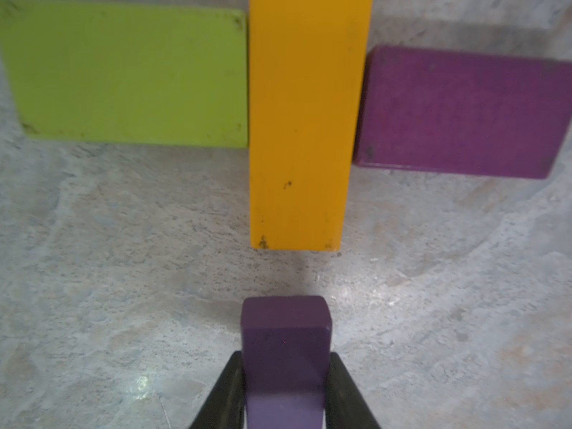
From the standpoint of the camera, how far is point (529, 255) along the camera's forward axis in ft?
0.304

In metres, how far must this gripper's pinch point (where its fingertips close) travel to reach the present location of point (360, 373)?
0.041

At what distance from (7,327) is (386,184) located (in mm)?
163

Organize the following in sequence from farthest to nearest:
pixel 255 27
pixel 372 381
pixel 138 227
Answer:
1. pixel 372 381
2. pixel 138 227
3. pixel 255 27

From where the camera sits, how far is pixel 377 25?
7.1 centimetres

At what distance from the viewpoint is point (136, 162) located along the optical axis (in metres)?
0.081

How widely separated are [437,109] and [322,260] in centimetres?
5.8

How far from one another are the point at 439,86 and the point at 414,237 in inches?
1.91

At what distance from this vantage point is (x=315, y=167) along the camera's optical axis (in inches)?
2.70

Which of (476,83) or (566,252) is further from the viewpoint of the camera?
(566,252)

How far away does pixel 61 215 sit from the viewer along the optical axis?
86 millimetres

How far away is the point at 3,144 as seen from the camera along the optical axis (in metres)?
0.079

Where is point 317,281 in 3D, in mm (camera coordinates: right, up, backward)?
(13, -25, -95)

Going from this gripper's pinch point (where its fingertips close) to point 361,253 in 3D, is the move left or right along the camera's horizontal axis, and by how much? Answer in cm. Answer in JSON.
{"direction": "right", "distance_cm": 2.8}

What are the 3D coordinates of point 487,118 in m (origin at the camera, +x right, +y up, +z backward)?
(0.055, 0.024, -0.066)

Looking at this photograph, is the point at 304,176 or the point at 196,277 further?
the point at 196,277

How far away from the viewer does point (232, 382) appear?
7.4cm

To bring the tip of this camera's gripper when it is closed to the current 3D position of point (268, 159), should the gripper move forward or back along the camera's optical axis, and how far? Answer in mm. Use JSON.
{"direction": "back", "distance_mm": 25}

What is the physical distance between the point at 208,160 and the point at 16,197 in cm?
6.8

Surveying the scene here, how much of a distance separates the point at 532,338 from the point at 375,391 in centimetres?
7.4

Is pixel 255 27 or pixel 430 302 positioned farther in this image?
pixel 430 302

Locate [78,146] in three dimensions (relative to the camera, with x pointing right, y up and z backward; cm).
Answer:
(-6.7, 2.1, -8.0)

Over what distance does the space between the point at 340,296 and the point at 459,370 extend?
7.3 cm

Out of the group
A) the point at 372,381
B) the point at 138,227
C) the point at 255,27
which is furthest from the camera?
the point at 372,381

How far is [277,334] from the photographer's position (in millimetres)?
73

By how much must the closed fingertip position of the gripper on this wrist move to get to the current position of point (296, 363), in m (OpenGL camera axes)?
(0.002, 0.010, 0.018)

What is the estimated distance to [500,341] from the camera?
0.345 feet
